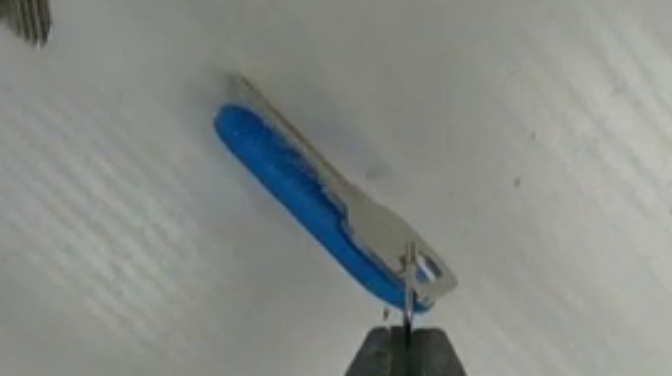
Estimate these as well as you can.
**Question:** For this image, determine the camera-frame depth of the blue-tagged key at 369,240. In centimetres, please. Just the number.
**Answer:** 18

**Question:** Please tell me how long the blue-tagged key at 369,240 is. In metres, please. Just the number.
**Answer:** 0.05

